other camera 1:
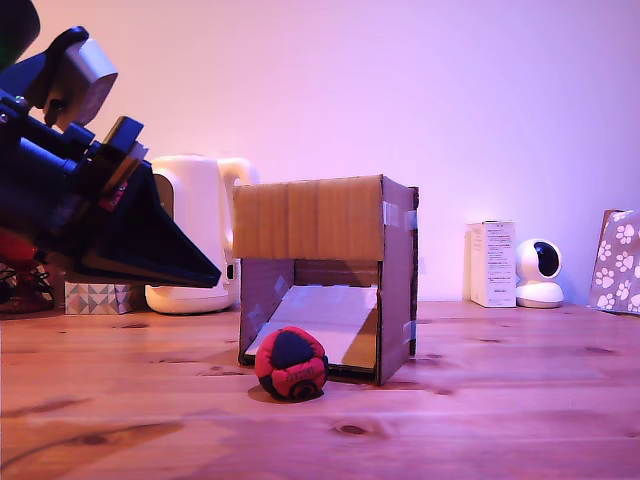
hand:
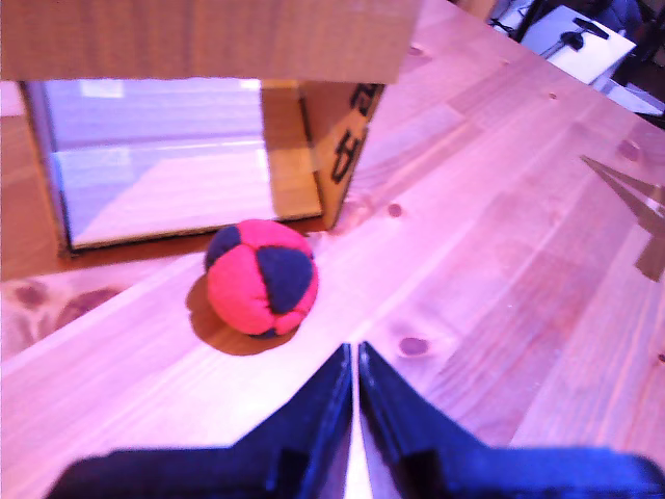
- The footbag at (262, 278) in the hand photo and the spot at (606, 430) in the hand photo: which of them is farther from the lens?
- The spot at (606, 430) in the hand photo.
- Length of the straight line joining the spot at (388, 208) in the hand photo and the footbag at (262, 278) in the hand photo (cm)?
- Around 13.8 centimeters.
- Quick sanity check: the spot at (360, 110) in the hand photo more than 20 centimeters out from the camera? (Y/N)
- Y.
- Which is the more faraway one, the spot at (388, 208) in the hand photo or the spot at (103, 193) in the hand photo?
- The spot at (388, 208) in the hand photo.
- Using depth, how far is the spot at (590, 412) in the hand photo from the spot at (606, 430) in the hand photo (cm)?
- Around 1.1 centimeters.
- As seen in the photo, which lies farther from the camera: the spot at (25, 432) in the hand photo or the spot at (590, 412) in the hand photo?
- The spot at (590, 412) in the hand photo.
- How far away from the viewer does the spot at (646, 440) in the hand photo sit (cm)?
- Around 25.3 centimeters.
